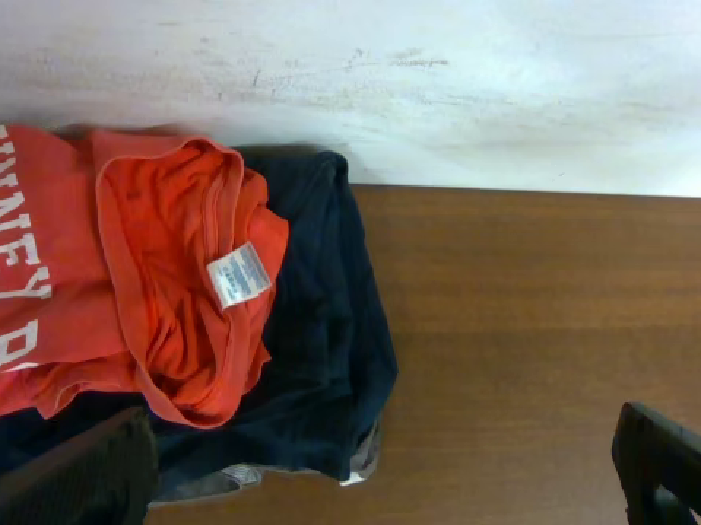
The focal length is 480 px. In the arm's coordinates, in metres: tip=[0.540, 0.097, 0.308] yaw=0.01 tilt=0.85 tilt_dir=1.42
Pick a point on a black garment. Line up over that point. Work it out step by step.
Black garment: at (297, 428)
Where the gripper would land: (322, 444)
Error right in the image ~ -0.017 m
Error up in the image ~ 0.010 m
Image right, in the arm's axes = (cos(yaw), sin(yaw)) = (cos(0.01), sin(0.01)) = (1.000, 0.010)
Image up, in the arm's axes = (-sin(yaw), cos(yaw)) = (-0.010, 1.000)
Move = error right * image right + error up * image up = -0.017 * (1.000, 0.010) + 0.010 * (-0.010, 1.000) = (-0.017, 0.010) m
Goal = tip + move = (0.540, 0.097) + (-0.017, 0.010) = (0.523, 0.107) m
Distance to move = sqrt((-0.017)**2 + 0.010**2) = 0.01972 m
Lined up to begin with (within 0.02 m)? 0.01972 < 0.02, so yes
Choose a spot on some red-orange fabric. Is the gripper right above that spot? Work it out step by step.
Red-orange fabric: at (142, 204)
Where the gripper would land: (322, 444)
Error right in the image ~ -0.132 m
Error up in the image ~ 0.149 m
Image right, in the arm's axes = (cos(yaw), sin(yaw)) = (cos(0.01), sin(0.01)) = (1.000, 0.010)
Image up, in the arm's axes = (-sin(yaw), cos(yaw)) = (-0.010, 1.000)
Move = error right * image right + error up * image up = -0.132 * (1.000, 0.010) + 0.149 * (-0.010, 1.000) = (-0.133, 0.148) m
Goal = tip + move = (0.540, 0.097) + (-0.133, 0.148) = (0.407, 0.245) m
Distance to move = sqrt((-0.133)**2 + 0.148**2) = 0.199 m
Lined up (within 0.02 m)? 0.199 >= 0.02, so no
